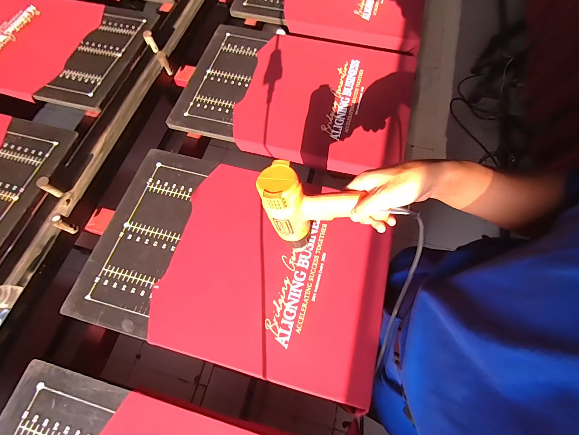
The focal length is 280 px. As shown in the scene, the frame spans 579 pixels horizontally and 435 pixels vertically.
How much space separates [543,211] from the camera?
1.180 feet

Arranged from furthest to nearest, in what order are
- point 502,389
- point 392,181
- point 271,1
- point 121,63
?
point 271,1 → point 121,63 → point 392,181 → point 502,389

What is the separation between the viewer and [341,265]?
566mm

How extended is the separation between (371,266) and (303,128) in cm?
37.7

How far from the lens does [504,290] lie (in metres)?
0.271

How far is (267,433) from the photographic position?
1.532ft

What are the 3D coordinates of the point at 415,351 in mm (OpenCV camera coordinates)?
(165, 176, 367)

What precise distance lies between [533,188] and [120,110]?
2.868ft

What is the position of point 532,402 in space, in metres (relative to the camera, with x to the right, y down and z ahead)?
(0.190, 0.145, 0.218)

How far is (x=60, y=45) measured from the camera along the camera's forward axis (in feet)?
2.895

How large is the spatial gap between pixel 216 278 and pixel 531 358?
491mm

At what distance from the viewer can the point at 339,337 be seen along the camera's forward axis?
0.523 m

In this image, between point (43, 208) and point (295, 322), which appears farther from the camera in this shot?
point (43, 208)

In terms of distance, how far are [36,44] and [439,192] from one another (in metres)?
1.234

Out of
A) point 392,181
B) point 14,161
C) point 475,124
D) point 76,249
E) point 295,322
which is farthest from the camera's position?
point 475,124

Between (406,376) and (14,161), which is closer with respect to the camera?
(406,376)

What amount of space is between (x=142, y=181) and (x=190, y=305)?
320 mm

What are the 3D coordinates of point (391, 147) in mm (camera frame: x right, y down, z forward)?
(266, -183, 729)

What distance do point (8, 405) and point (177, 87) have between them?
78.8 centimetres

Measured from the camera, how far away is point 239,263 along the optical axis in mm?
578

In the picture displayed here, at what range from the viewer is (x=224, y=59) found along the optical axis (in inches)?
32.10

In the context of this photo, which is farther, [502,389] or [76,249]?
[76,249]

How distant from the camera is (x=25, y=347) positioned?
533 mm
